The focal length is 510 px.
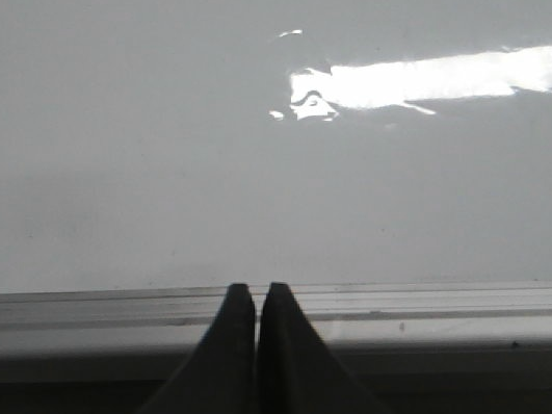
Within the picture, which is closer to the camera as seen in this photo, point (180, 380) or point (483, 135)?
point (180, 380)

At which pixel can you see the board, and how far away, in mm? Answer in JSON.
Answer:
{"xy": [133, 102], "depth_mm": 186}

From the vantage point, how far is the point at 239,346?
86 mm

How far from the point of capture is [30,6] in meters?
0.193

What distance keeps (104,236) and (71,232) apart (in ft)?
0.038

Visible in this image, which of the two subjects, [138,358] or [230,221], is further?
[230,221]

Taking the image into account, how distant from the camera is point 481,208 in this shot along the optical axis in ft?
0.593

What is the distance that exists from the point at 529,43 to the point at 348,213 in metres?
0.096

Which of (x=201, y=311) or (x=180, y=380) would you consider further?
(x=201, y=311)

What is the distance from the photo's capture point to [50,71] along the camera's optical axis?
18.7 centimetres

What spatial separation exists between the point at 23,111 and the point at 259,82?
0.088 metres

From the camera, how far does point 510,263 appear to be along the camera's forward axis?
0.177 meters

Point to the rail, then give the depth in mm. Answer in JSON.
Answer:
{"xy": [425, 305], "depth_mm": 163}

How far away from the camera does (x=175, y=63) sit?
18.9 cm

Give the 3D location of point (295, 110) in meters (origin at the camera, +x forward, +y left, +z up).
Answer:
(0.187, -0.007, 0.035)

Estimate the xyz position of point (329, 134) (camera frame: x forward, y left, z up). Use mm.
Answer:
(185, -19, 26)

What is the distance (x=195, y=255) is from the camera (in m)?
0.174

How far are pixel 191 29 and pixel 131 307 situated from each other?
105 mm

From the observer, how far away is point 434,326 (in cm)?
15.9
